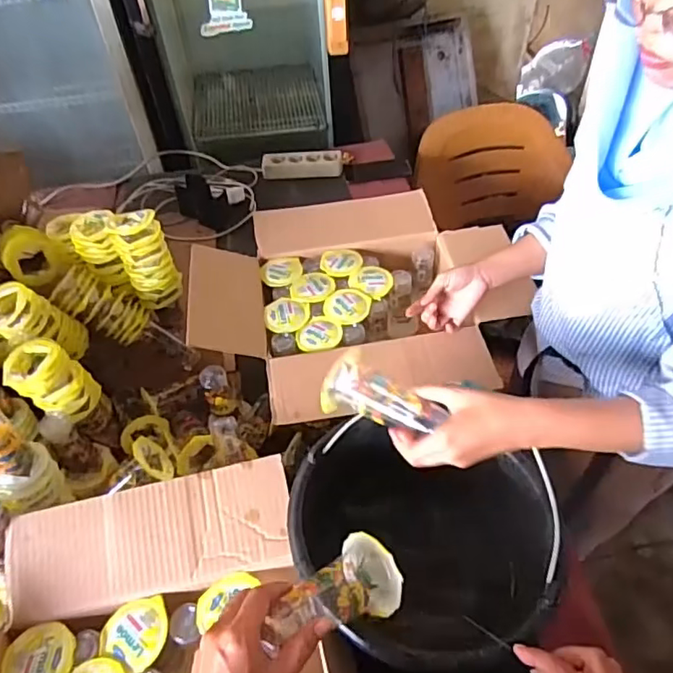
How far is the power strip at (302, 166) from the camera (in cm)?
143.1
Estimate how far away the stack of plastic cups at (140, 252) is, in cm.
92.5
